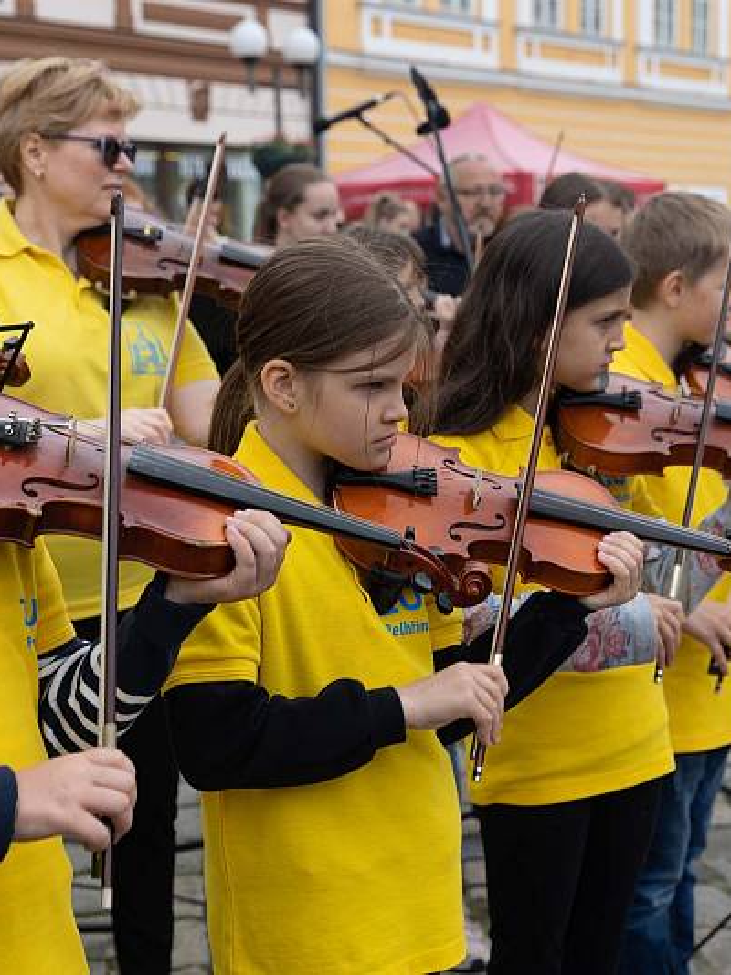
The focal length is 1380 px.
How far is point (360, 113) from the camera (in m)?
5.742
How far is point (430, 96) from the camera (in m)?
5.125
